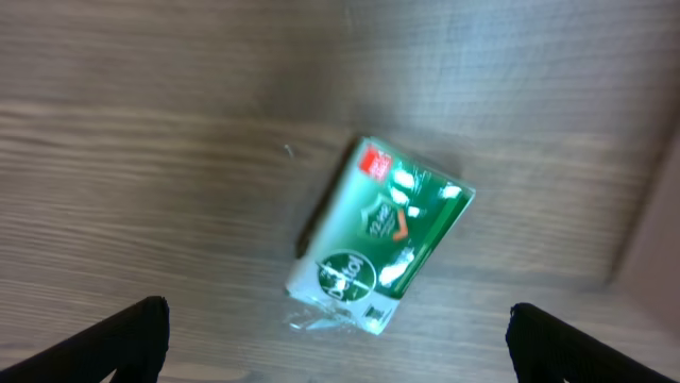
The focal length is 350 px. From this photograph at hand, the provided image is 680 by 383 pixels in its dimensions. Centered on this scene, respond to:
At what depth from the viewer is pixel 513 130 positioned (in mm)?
163

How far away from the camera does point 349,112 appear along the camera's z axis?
0.549 feet

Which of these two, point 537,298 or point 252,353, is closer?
point 537,298

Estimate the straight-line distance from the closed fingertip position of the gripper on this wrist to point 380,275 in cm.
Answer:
6.8

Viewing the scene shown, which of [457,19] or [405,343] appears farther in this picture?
[405,343]

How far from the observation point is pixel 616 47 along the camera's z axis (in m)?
0.149

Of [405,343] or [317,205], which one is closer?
[317,205]

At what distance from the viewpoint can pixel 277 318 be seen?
0.208m

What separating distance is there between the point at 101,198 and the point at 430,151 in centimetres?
18.3

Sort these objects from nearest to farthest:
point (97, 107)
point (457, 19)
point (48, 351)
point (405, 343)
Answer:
point (48, 351) → point (457, 19) → point (97, 107) → point (405, 343)

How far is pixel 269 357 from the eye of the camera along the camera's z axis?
217 millimetres

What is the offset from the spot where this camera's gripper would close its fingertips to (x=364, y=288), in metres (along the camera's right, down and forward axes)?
(0.012, 0.012, 0.068)

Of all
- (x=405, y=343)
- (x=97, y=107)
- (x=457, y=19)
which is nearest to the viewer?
(x=457, y=19)

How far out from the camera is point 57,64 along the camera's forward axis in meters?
0.173

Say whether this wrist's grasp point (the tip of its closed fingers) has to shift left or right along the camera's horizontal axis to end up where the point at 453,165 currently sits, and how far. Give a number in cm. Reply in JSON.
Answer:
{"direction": "right", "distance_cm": 5.6}

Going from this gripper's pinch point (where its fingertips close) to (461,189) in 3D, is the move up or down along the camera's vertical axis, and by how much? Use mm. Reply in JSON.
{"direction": "up", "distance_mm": 35}

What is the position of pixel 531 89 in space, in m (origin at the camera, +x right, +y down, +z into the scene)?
(0.087, -0.047, 0.157)

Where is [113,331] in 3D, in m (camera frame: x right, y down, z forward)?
(-0.048, 0.029, 0.072)

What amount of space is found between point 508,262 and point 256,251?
13.8 cm

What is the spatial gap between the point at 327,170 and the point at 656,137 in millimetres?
155

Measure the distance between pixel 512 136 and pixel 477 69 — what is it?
0.119 feet

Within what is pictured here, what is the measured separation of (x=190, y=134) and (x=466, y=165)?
141 mm

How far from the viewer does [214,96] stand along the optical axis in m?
0.171

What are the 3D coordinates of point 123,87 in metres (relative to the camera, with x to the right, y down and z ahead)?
(-0.110, -0.053, 0.173)

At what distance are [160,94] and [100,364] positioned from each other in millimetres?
141

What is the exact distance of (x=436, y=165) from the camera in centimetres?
17.2

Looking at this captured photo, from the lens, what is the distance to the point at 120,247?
202mm
